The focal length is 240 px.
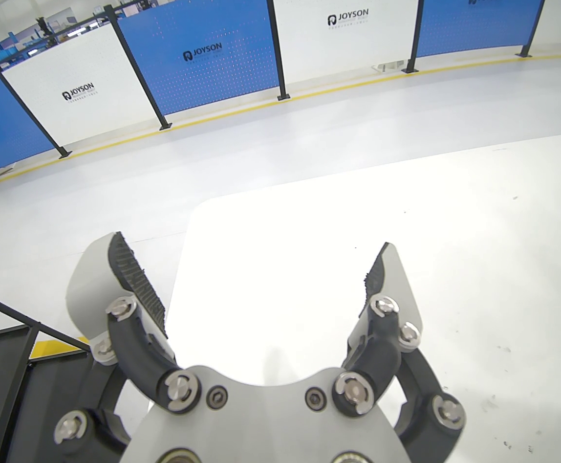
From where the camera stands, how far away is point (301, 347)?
269mm

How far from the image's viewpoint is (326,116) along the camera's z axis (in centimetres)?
245.5

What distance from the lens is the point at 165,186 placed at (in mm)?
2015

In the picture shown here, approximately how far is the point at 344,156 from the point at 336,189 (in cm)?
158.2

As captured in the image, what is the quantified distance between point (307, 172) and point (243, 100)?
1833 millimetres

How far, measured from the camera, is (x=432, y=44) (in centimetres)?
286.4

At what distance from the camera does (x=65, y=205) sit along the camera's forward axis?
2072mm

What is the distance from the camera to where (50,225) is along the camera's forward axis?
188.5 cm

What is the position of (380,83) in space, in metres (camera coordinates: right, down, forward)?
(1.208, -1.789, 2.858)

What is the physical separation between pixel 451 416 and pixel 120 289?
0.116 m

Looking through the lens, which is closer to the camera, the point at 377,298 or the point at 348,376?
the point at 348,376

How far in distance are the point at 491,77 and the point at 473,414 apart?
3.714 meters

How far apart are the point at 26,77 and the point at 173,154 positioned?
1895mm

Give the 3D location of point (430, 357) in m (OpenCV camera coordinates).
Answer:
(0.159, 0.133, 0.247)

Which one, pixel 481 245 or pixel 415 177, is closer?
pixel 481 245

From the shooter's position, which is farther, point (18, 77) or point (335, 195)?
point (18, 77)

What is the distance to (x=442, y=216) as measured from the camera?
0.373 m

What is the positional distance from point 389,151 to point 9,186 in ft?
14.836

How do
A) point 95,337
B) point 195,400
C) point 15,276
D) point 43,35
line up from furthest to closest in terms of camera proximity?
point 43,35 → point 15,276 → point 95,337 → point 195,400

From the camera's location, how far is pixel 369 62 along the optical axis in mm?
2941

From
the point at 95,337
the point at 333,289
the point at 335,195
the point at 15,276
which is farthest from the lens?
the point at 15,276

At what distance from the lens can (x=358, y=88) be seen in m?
2.846

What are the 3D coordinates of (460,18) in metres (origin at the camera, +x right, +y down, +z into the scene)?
(2.135, -2.517, 2.653)
